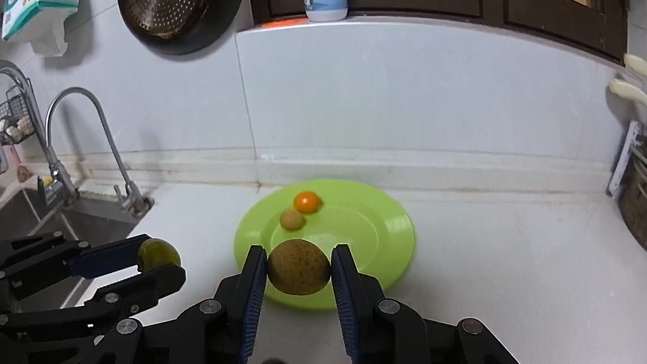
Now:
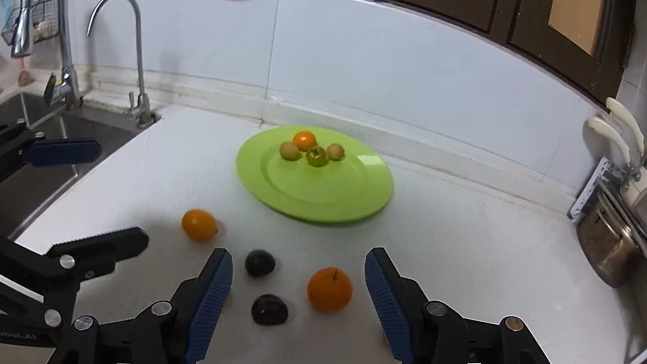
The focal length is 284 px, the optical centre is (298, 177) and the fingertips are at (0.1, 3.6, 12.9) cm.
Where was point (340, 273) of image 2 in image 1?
out of view
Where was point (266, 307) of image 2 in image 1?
out of view
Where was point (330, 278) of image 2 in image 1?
out of view
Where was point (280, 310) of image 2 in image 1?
out of view
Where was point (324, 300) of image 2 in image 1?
out of view
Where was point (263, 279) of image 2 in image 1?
out of view
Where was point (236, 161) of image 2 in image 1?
[235, 243]
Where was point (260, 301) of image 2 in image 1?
out of view
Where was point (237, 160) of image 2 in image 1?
[236, 242]
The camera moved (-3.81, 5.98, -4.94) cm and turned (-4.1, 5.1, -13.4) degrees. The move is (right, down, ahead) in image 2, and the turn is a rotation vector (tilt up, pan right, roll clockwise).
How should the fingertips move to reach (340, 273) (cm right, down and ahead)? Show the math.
Same point in image 1: out of view, so can't triangulate
Estimated depth ≈ 23.7 cm
Right of the camera ≈ 3.7 cm
Down from the camera ≈ 8.5 cm
From the fingertips = (right, down, depth) − fingertips = (3.7, 8.5, 23.7) − (0.1, 3.6, 12.9) = (3.6, 4.9, 10.8) cm
Between the fingers? no
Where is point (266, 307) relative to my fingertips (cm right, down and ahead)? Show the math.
Same point in image 1: out of view, so can't triangulate
Estimated depth ≈ 20.9 cm
Right of the camera ≈ -2.6 cm
Down from the camera ≈ 10.4 cm
From the fingertips = (right, down, depth) − fingertips = (-2.6, 10.4, 20.9) − (0.1, 3.6, 12.9) = (-2.7, 6.8, 8.0) cm
Between the fingers? no
